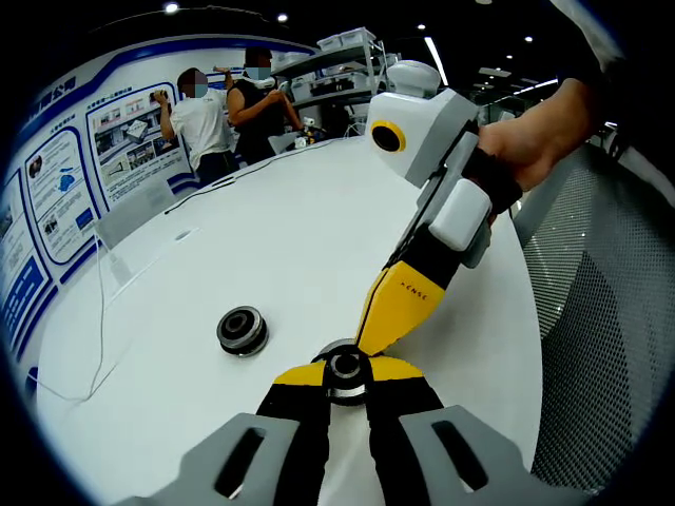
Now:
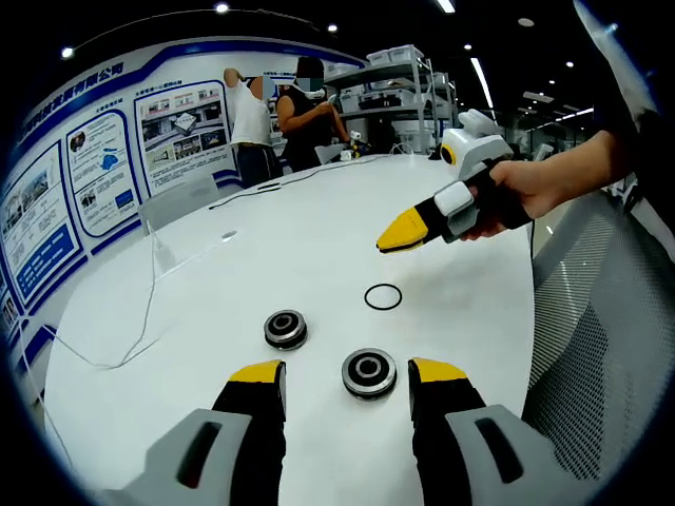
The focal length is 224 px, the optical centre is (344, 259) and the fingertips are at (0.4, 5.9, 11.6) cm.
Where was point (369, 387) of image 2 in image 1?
[351, 390]
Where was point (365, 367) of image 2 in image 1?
[342, 365]
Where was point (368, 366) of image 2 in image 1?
[345, 363]
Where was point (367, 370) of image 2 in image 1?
[345, 369]
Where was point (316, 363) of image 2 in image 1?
[281, 367]
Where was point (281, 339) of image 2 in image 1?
[237, 344]
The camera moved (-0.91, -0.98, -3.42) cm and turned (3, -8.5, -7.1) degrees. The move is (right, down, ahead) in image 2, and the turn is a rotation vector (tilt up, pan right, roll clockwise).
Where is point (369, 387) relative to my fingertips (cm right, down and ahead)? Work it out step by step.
Match in image 1: (351, 390)
Lens distortion: too large to triangulate
Depth ≈ 14.1 cm
Right of the camera ≈ 1.8 cm
Down from the camera ≈ 9.2 cm
Offset = (right, down, depth) − fingertips = (1.8, 9.2, 14.1) − (0.4, 5.9, 11.6) = (1.4, 3.3, 2.5) cm
Would the fingertips close on that exact spot? no
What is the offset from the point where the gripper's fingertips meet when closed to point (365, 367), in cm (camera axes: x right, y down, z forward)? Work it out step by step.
Match in image 1: (342, 365)
Lens distortion: too large to triangulate
Depth ≈ 15.4 cm
Right of the camera ≈ 1.5 cm
Down from the camera ≈ 8.1 cm
Offset = (right, down, depth) − fingertips = (1.5, 8.1, 15.4) − (0.4, 5.9, 11.6) = (1.1, 2.2, 3.8) cm
Would the fingertips close on that exact spot? no
